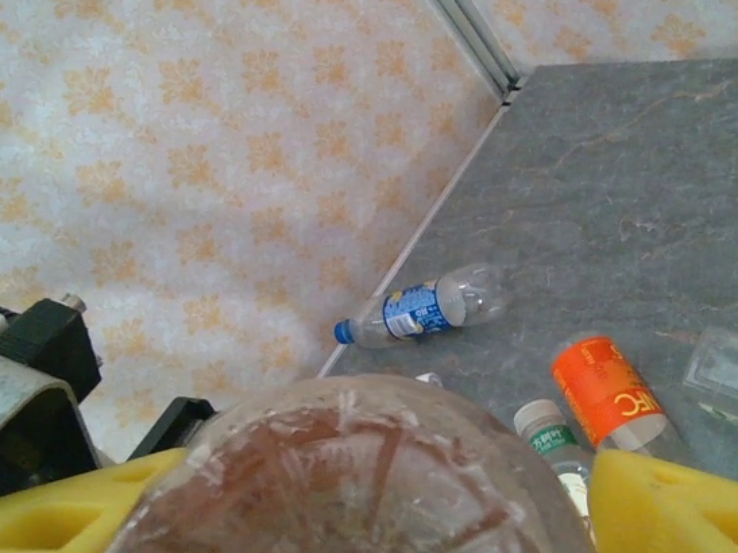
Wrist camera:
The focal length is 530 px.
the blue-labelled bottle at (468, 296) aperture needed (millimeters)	56
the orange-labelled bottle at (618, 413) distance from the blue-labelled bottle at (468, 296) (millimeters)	205
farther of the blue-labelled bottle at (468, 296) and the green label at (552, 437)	blue-labelled bottle
